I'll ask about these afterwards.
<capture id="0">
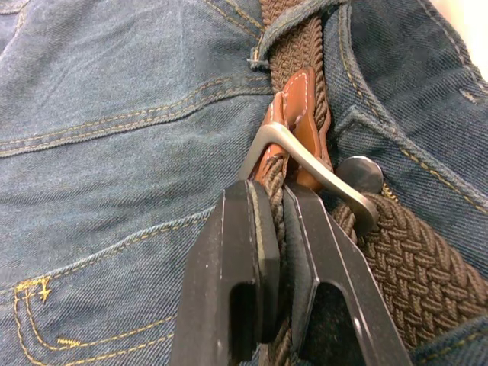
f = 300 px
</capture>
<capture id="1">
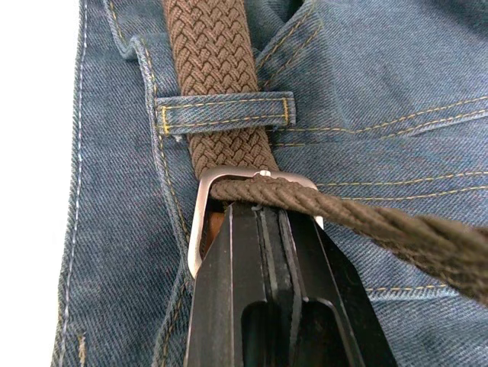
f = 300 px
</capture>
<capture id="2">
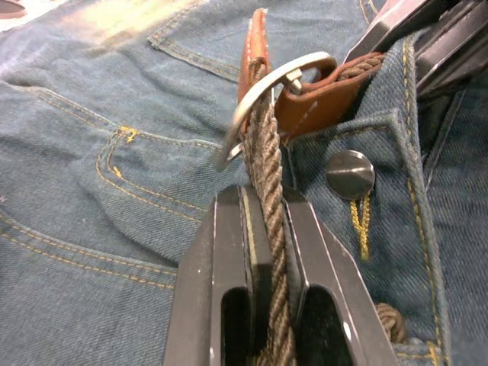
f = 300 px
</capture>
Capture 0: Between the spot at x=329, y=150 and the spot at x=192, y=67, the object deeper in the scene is the spot at x=192, y=67.
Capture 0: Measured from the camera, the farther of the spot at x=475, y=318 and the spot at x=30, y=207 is the spot at x=30, y=207.
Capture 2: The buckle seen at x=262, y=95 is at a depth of 80 mm.
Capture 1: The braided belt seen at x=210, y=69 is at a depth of 105 mm.
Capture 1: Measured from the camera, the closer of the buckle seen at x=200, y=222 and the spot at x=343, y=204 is the spot at x=343, y=204.
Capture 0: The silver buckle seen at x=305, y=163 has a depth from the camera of 85 mm.
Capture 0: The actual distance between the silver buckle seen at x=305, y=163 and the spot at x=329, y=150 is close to 21 mm.
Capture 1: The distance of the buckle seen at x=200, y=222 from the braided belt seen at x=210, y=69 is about 54 mm.
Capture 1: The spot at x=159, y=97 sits 103 mm from the camera.
